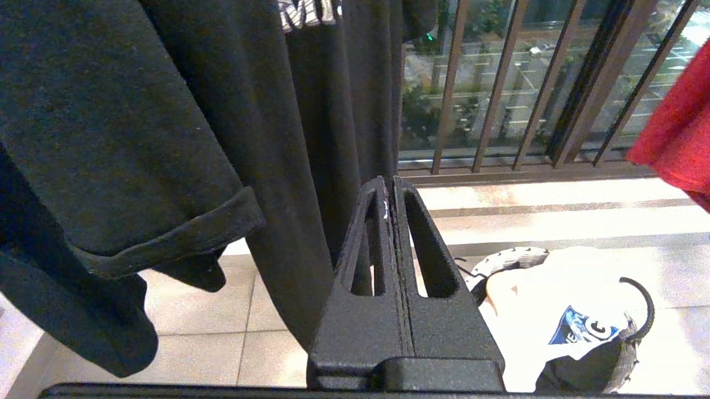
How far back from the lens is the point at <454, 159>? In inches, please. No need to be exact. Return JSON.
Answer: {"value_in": 50}
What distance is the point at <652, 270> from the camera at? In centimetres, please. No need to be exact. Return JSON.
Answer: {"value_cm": 138}
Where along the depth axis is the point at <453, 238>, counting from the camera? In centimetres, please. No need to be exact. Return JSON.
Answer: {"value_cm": 140}
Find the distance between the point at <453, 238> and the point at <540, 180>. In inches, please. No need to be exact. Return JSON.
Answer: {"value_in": 15}
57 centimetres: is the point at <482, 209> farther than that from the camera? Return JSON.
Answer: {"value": true}
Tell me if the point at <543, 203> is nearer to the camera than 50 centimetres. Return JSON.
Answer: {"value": false}
